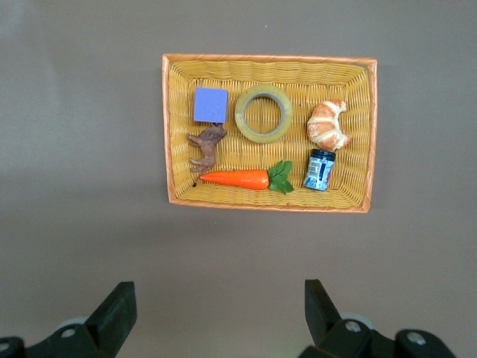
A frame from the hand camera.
To nudge the croissant with the gripper, which way should the gripper head, right or left, from the camera's view?
1. right
2. left
Answer:
1.
Suppose the croissant was the goal and the gripper had been traveling to the right as the camera sees it. Has it stopped short or overshot?
1. stopped short
2. overshot
Answer:
1.
